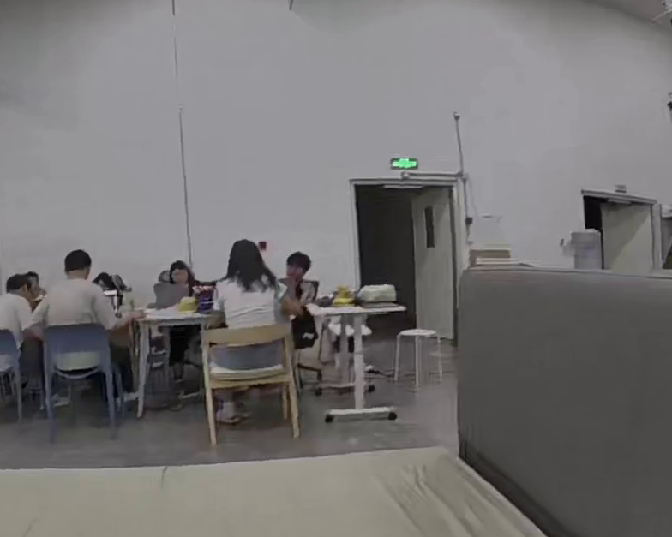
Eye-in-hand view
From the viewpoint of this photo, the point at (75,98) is 5.49 m away.
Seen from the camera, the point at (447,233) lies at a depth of 6.78 m.
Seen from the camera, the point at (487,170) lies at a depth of 6.69 m.
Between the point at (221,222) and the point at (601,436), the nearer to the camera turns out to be the point at (601,436).
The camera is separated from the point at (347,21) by 6.28 m.
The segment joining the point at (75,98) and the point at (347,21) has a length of 3.70 m.
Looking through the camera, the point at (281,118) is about 6.06 m away.
